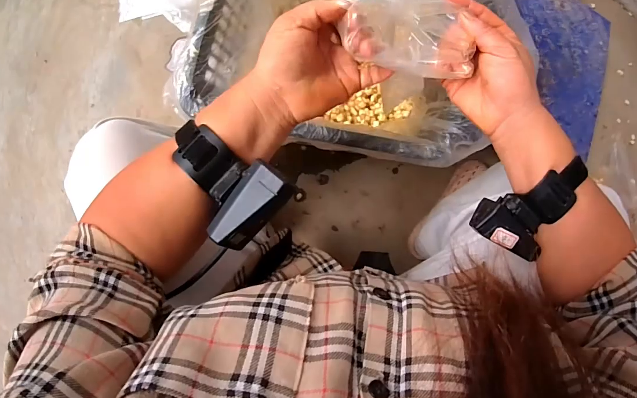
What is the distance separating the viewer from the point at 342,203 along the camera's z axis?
70.0 centimetres

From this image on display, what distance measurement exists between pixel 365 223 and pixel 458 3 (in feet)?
1.646

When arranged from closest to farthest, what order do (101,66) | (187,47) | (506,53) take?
(506,53)
(187,47)
(101,66)

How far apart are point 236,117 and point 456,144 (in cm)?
27.3

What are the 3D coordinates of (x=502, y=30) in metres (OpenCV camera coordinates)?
(0.153, -0.138, 0.243)

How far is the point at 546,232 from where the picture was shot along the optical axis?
9.90 inches

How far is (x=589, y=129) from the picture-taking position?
0.570 metres

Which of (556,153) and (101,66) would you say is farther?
(101,66)

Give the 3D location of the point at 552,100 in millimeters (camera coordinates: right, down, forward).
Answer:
(456, -185, 562)

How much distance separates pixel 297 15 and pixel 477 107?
0.163 metres

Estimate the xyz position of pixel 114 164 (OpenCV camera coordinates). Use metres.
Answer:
(-0.179, -0.028, 0.274)

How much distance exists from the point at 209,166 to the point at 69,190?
189mm

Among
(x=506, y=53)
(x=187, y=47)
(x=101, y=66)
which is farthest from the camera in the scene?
(x=101, y=66)

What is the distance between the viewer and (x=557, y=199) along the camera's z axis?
230mm

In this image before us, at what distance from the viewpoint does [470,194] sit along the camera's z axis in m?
0.624

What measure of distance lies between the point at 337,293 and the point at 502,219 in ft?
0.506

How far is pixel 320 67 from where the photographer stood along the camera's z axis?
274mm

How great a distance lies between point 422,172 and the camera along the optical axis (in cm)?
68.5

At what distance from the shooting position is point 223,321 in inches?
7.18

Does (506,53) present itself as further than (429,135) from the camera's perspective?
No

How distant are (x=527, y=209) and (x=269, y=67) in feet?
0.784

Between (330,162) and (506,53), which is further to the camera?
(330,162)

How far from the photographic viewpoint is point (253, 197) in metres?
0.246
